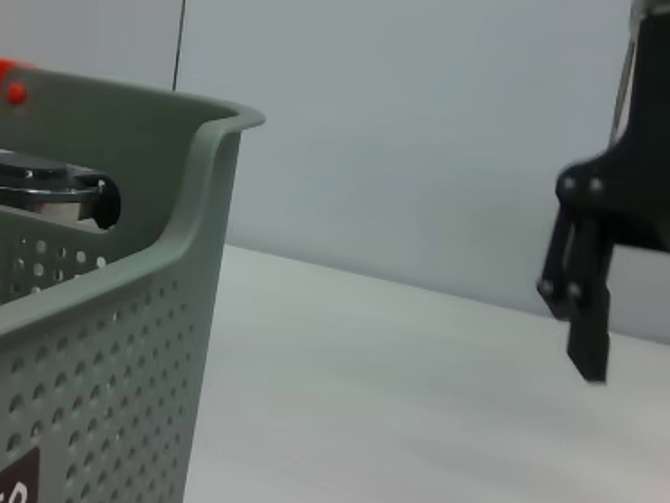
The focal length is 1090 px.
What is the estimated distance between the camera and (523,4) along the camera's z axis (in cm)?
87.1

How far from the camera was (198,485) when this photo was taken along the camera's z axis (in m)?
0.522

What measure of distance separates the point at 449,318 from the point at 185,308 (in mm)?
505

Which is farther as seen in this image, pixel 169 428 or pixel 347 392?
pixel 347 392

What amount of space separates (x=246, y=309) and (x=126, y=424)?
462 millimetres

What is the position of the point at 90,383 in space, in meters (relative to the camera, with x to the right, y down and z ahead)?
(-0.068, 0.037, 0.304)

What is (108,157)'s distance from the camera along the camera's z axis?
432 millimetres

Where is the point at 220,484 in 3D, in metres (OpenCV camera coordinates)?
(-0.055, 0.111, 0.527)

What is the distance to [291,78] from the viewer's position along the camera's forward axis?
3.088 ft

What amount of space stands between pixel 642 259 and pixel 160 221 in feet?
1.793

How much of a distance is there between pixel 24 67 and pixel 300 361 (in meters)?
0.321

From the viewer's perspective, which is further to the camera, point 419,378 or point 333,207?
point 333,207

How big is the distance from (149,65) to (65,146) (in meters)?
0.534

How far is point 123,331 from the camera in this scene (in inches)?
12.45

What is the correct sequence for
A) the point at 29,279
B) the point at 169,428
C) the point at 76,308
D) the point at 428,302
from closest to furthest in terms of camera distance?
the point at 76,308
the point at 169,428
the point at 29,279
the point at 428,302

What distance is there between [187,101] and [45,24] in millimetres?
621

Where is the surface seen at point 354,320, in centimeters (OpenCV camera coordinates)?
(1.4, 5.1, 81.0)

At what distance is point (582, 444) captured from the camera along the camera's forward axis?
648 millimetres

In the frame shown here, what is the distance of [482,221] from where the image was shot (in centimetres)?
91.2

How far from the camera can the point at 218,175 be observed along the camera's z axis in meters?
0.354

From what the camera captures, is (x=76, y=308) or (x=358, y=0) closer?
(x=76, y=308)

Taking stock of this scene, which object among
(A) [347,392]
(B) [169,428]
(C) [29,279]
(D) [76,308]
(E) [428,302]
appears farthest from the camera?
(E) [428,302]

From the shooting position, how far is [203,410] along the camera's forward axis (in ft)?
1.992
